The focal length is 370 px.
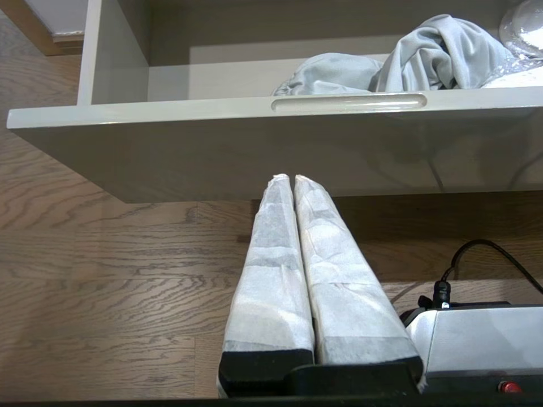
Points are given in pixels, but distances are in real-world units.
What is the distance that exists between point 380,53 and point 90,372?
0.867m

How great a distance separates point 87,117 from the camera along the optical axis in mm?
294

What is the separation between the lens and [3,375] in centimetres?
80.6

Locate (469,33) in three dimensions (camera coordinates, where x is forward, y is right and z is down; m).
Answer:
(0.463, 0.244, -0.211)

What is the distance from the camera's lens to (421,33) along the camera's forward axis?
442 mm

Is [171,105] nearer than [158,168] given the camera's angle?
Yes

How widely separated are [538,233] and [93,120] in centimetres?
97.3

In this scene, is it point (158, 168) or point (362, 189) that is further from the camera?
point (362, 189)

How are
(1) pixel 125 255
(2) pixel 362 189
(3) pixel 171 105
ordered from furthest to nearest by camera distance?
(1) pixel 125 255 → (2) pixel 362 189 → (3) pixel 171 105

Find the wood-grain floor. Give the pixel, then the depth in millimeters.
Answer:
(38,255), 876 millimeters

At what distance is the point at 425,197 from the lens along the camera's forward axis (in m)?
0.901

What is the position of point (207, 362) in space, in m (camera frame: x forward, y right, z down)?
(0.809, -0.144, 0.355)

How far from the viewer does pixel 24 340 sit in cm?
82.5

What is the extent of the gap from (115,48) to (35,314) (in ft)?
2.340

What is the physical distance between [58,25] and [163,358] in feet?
2.967

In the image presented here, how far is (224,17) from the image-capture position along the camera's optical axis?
570mm

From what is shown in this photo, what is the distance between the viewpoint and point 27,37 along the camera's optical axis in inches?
38.83

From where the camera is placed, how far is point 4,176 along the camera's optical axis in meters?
0.940
